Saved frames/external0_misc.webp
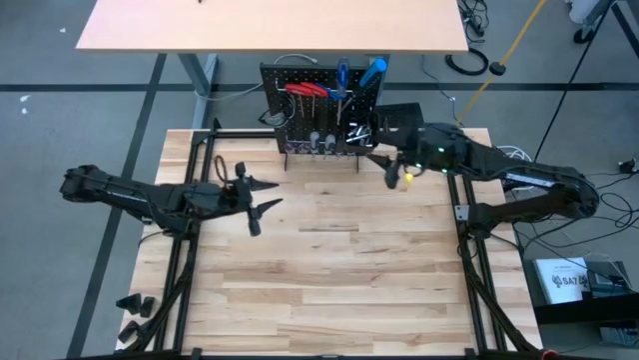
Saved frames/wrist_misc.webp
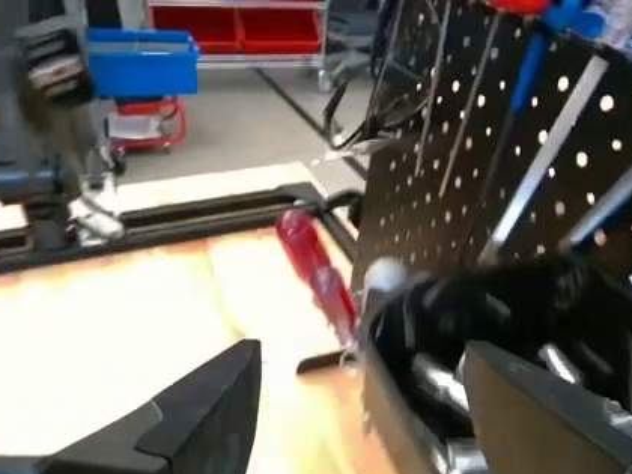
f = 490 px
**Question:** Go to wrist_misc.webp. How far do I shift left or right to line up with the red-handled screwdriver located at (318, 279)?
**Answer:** Left: 1.2 cm

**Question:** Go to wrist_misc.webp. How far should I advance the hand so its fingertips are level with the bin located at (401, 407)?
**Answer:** 3.5 cm

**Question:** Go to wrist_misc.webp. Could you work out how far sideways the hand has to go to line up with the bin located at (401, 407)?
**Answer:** Right: 1.6 cm

